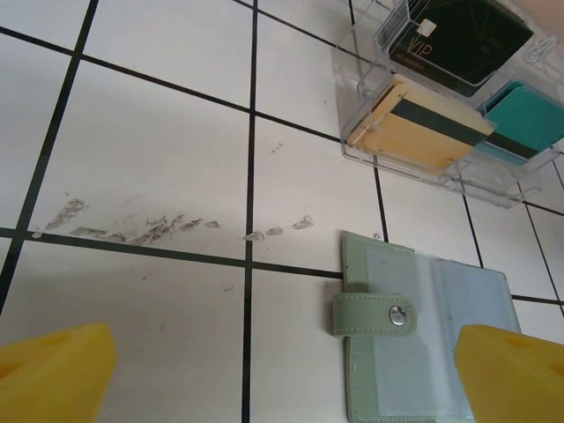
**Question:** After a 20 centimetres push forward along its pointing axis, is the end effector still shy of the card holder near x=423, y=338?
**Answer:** No.

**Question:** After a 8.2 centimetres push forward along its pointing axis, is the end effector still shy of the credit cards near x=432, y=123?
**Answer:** Yes.

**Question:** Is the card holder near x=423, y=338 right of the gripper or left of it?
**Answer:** Right.

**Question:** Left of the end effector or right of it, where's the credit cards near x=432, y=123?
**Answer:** Right.

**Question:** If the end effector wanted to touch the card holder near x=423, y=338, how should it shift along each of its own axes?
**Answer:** 8.4 centimetres to the right; 8.7 centimetres down; 8.4 centimetres forward.

